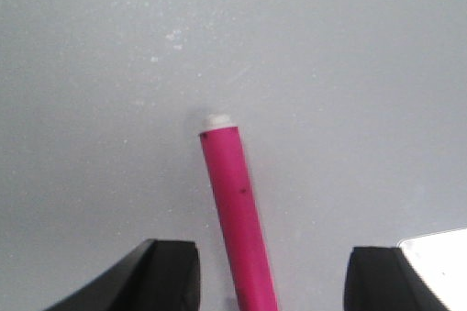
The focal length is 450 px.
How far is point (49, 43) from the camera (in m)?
0.178
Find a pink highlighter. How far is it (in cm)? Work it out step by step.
Position in the image: (221, 139)
Opposite edges: (230, 268), (268, 260)
Apparent size = √((268 - 230)² + (268 - 260)²) = 39 px
True size ≈ 1.5 cm
Distance = focal length · true size / apparent size = 450 · 1.5 / 39 = 17.3 cm
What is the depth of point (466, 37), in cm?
18.9
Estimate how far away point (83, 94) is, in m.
0.179
